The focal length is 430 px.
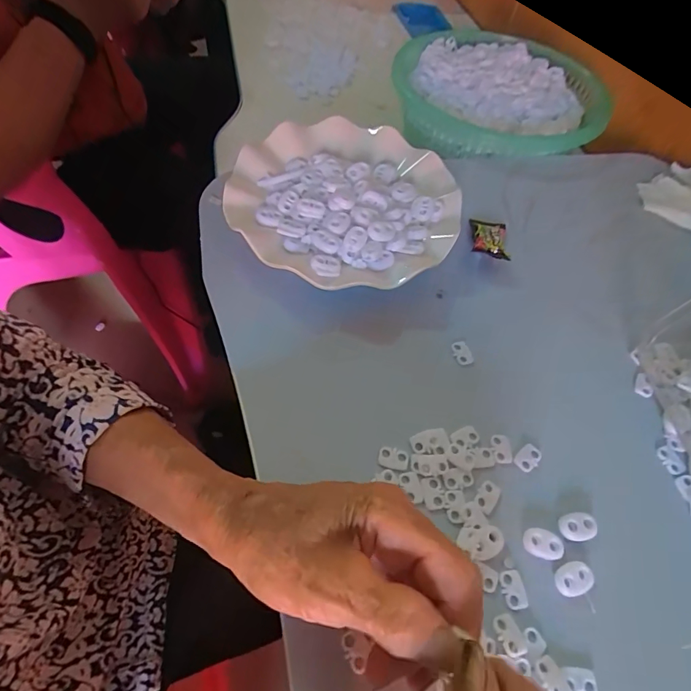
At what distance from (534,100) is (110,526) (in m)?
0.567

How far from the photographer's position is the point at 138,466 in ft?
0.755

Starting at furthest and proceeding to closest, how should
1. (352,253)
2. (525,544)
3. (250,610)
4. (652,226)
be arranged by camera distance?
(250,610) → (652,226) → (352,253) → (525,544)

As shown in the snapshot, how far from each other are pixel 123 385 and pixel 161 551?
0.580 feet

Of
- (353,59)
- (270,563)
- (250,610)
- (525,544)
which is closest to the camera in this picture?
(270,563)

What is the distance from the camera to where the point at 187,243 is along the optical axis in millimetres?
903

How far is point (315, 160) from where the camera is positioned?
0.362 meters

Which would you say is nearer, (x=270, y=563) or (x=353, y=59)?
(x=270, y=563)

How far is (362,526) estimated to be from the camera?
0.178 meters

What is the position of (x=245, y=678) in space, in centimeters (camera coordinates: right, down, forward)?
(-15.5, 51.3, 65.8)

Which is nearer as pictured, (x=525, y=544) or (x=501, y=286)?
(x=525, y=544)

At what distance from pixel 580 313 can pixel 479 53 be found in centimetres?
34.6

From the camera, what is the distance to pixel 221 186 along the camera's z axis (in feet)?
1.127

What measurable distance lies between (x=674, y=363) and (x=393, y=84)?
0.448 metres

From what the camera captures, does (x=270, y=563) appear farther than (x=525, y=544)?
No

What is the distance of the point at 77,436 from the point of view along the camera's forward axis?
0.807ft

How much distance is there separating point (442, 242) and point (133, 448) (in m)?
0.254

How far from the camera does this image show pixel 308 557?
0.549ft

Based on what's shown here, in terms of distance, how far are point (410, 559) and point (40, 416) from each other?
0.227 metres

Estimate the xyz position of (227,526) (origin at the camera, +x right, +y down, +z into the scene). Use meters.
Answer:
(-0.051, 0.078, 0.184)

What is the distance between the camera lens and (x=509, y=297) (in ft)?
1.118

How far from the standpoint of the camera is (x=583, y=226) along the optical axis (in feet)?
1.240

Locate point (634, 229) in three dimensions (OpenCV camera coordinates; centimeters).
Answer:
(25.6, -10.3, 37.9)
